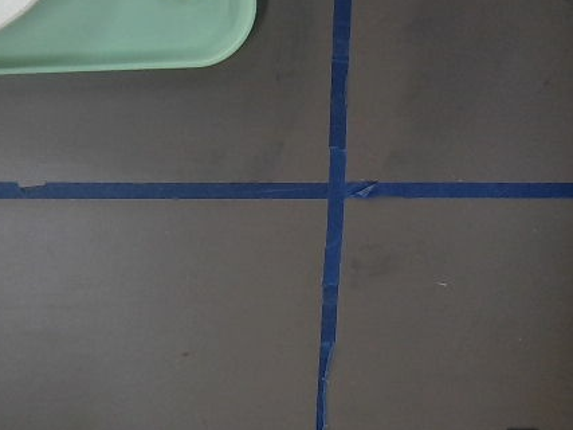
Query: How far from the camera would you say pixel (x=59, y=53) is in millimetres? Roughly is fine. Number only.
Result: 343
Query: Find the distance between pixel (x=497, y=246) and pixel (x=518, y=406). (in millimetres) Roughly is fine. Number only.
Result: 119
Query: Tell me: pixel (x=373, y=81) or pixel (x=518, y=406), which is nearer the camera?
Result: pixel (x=373, y=81)
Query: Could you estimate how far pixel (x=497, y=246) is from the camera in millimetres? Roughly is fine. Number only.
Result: 400
